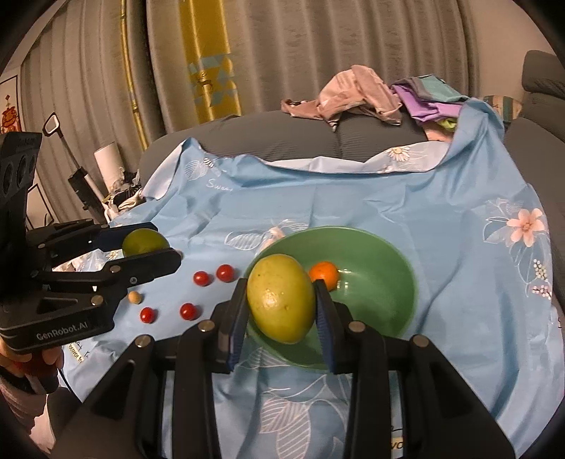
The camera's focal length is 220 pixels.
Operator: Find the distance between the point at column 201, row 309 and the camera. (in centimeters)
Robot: Depth: 31.5 centimeters.
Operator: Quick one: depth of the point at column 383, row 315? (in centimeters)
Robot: The depth is 25.4 centimeters.
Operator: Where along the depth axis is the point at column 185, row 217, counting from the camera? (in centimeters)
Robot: Looks like 53.8 centimeters.
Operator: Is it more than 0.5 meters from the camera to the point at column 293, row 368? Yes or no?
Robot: No.
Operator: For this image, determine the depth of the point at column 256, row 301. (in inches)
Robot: Somewhere near 3.8 inches.
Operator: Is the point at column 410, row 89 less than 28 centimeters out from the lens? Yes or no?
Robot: No.
